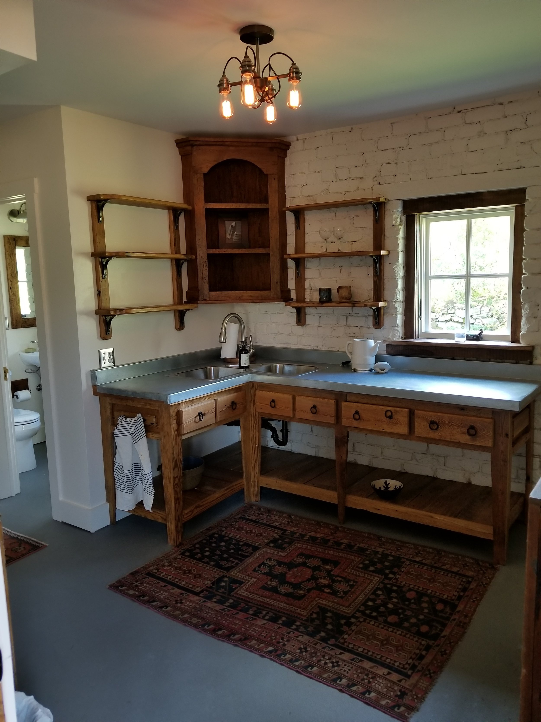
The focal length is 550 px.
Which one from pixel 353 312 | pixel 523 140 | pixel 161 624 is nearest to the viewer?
pixel 161 624

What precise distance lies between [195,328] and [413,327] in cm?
156

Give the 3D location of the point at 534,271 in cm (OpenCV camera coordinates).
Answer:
(149, -50, 309)

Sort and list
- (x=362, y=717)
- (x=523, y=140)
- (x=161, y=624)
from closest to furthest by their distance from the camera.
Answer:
(x=362, y=717), (x=161, y=624), (x=523, y=140)

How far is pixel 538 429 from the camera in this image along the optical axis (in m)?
3.14

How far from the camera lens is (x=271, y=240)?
3912 mm

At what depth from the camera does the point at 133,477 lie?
3.16 meters

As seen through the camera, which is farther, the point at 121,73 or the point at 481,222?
the point at 481,222

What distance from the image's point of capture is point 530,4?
6.63 feet

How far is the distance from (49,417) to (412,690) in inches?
98.9

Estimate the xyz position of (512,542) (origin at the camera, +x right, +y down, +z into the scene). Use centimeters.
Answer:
(130, 97, 296)

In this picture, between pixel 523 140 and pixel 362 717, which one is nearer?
pixel 362 717

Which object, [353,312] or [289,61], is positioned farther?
[353,312]

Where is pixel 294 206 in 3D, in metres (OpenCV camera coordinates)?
(0.16, -1.06, 3.75)

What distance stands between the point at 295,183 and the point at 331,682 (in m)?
3.08

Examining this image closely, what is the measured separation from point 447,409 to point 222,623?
4.86 feet

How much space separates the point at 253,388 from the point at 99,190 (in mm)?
1519

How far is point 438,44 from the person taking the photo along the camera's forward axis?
2.36 meters

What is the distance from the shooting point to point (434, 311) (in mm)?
3592

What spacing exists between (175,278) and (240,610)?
2.23 meters

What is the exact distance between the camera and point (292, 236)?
394 centimetres

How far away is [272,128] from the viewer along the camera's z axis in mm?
3586

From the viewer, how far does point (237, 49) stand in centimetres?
237
